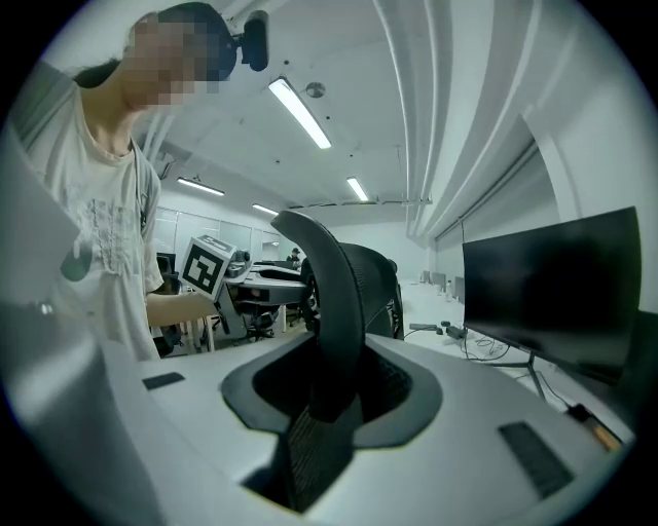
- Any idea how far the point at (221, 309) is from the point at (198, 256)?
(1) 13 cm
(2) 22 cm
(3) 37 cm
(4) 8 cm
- 4
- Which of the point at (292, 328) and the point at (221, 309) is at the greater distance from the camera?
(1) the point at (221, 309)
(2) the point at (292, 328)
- 2
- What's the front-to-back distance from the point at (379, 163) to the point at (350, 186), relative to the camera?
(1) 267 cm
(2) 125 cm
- 2
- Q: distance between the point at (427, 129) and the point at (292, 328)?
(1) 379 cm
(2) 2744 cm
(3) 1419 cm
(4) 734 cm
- 1
